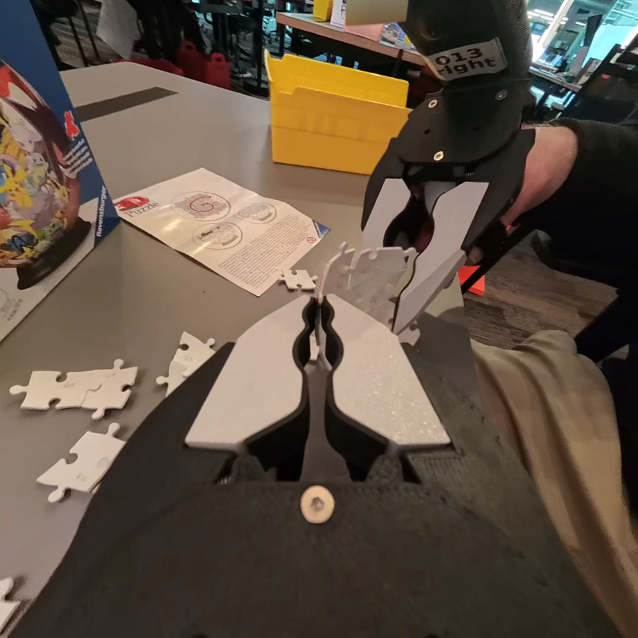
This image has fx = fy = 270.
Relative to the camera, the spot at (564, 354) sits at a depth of 28 cm.
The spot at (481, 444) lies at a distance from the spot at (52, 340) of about 26 cm.
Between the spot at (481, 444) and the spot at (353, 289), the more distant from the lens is the spot at (353, 289).
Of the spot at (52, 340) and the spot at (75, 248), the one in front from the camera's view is the spot at (52, 340).
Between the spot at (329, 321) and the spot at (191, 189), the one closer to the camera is the spot at (329, 321).
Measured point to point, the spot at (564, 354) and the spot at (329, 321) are 31 cm apart.
